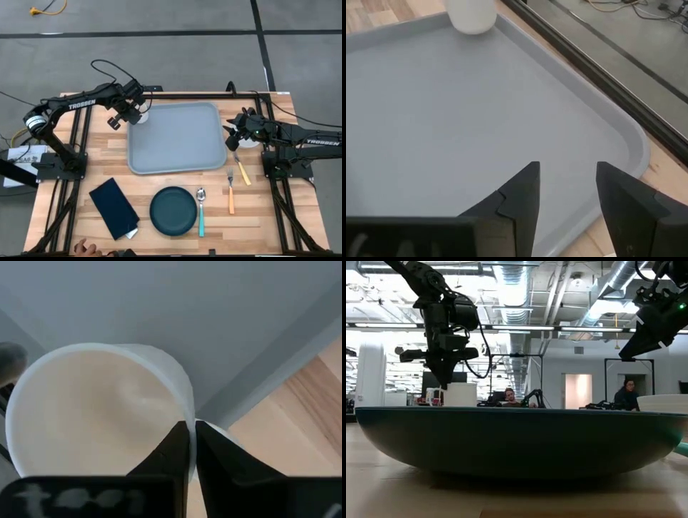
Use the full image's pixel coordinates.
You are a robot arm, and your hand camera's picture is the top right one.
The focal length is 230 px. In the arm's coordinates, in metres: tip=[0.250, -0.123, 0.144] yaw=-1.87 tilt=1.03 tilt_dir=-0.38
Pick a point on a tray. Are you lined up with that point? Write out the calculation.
Tray: pixel (461, 115)
Going straight down, the gripper lands at: (536, 246)
Offset right in the image ≈ -0.109 m
Offset up in the image ≈ 0.164 m
Image right, in the arm's axes = (cos(yaw), sin(yaw)) = (cos(-1.87), sin(-1.87)) = (-0.295, -0.956)
Image up, in the arm's axes = (-sin(yaw), cos(yaw)) = (0.956, -0.295)
Move = offset right × image right + offset up × image up = -0.109 × (-0.295, -0.956) + 0.164 × (0.956, -0.295) = (0.189, 0.056) m
Goal = tip + move = (0.250, -0.123) + (0.189, 0.056) = (0.439, -0.067) m
Length of the move = √(0.189² + 0.056²) = 0.197 m
Lined up (within 0.02 m)? 0.197 ≥ 0.02, so no
